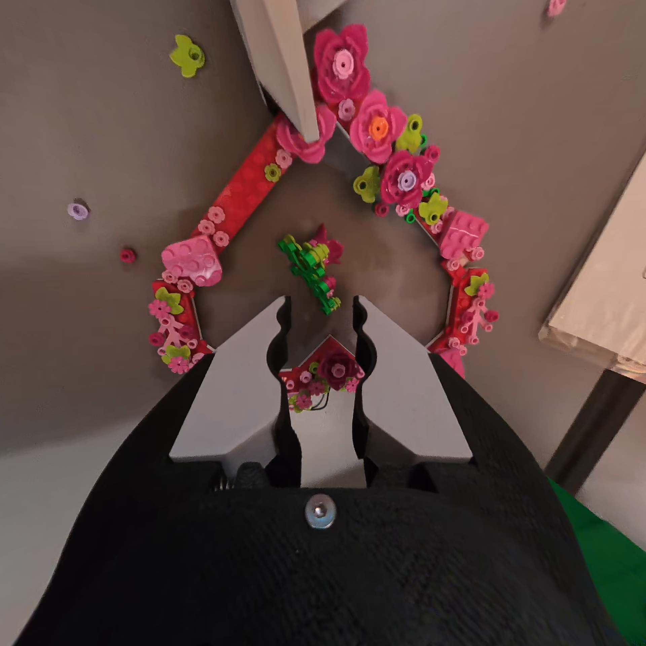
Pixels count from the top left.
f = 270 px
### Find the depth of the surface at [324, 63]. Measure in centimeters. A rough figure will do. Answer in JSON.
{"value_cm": 10}

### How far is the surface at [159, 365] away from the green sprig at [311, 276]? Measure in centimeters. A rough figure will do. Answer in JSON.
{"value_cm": 11}

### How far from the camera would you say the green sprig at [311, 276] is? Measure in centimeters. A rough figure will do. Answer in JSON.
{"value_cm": 14}

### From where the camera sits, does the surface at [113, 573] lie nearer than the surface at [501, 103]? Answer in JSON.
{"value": true}

